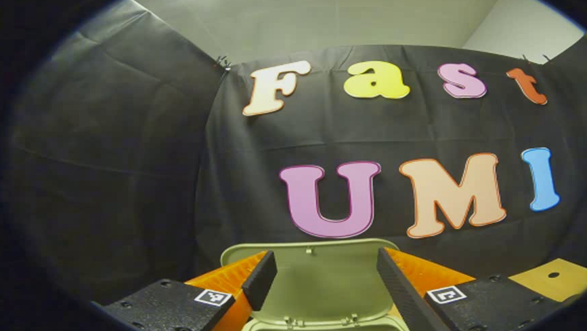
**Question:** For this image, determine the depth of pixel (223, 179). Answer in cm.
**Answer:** Close to 82.4 centimetres.

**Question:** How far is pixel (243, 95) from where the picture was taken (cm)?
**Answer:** Depth: 94.0 centimetres.

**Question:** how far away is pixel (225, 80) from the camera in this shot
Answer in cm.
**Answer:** 103.8 centimetres, roughly.

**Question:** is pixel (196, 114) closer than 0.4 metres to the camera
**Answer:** No

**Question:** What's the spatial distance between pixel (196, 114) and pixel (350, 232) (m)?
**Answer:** Roughly 0.802 metres in a straight line.

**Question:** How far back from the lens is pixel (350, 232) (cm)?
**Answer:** It's 61.8 centimetres away.

